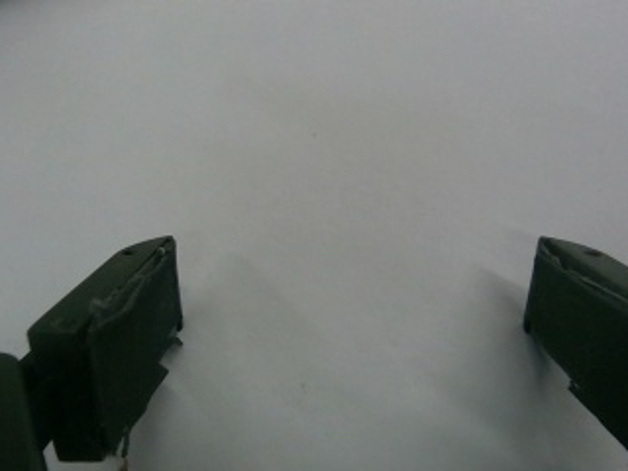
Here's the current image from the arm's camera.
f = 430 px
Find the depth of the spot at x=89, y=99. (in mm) 139 mm
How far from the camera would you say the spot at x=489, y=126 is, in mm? 133 mm
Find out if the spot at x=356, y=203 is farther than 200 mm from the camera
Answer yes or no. no
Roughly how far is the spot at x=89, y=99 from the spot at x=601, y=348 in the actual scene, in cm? 15.3 cm
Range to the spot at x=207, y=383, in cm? 9.7 cm
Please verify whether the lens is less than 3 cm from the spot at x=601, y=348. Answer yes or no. no
